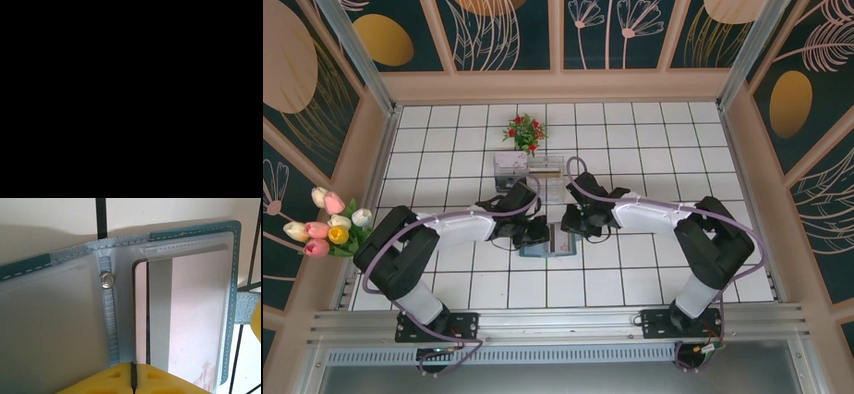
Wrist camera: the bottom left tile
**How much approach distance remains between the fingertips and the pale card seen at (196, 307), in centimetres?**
2.4 cm

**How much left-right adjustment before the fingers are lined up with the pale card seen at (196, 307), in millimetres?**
Right: 29 mm

